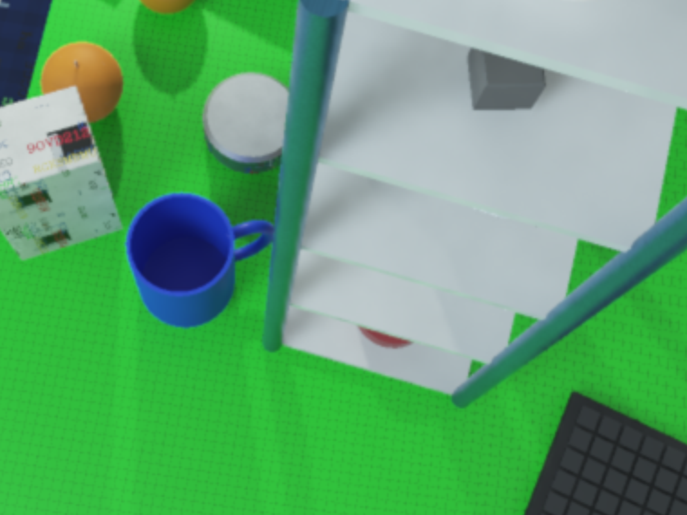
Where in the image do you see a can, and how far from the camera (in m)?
(246, 121), 0.934 m

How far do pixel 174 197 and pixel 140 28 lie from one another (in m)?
0.233

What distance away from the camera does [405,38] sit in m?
0.517

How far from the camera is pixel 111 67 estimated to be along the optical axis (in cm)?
91.6

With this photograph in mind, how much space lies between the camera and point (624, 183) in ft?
1.663

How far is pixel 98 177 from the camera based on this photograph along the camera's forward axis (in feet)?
2.640

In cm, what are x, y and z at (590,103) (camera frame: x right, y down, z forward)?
(11.7, -7.3, 51.6)

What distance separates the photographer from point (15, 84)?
69.73 inches

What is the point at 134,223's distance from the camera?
2.694ft

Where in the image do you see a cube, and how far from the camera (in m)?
[503, 82], 0.484 m

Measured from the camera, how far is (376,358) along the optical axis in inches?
36.10

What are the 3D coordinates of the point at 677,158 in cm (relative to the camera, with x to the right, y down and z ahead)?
(30.5, -9.1, 100.0)

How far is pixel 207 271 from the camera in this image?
36.48 inches
